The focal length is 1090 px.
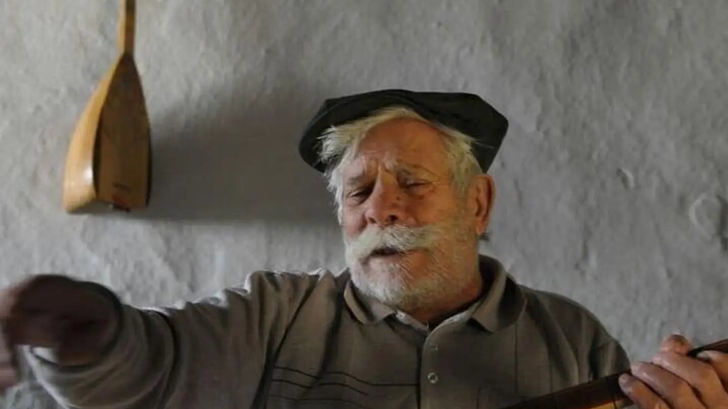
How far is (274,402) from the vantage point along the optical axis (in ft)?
4.69

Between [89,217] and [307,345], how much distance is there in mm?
698

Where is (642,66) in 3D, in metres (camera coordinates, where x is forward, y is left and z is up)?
(2.01, -0.52, 0.25)

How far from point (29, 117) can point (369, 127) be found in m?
0.81

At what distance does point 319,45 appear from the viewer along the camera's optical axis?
81.2 inches

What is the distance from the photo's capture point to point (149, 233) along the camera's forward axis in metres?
1.98

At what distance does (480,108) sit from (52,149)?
86 cm

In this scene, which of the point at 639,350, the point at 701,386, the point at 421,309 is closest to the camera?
the point at 701,386

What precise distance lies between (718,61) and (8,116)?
51.4 inches

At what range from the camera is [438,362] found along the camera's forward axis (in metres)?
1.40

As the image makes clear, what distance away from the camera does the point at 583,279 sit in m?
1.94

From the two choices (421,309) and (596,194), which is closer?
(421,309)

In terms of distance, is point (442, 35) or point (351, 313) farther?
point (442, 35)

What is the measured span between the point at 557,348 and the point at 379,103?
41 centimetres

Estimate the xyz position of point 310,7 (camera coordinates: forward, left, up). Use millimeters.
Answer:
(2080, 99, 370)

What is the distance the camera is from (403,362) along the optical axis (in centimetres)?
142

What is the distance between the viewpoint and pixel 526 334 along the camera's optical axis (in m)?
1.45

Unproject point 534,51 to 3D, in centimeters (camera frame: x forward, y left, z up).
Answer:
(204, -32, 28)

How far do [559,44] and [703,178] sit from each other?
14.3 inches

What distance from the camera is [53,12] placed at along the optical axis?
2.08 metres

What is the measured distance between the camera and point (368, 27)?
2.07 m

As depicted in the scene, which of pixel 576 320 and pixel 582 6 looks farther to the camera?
pixel 582 6

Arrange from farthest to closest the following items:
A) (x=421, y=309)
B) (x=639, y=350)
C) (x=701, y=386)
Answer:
(x=639, y=350) → (x=421, y=309) → (x=701, y=386)
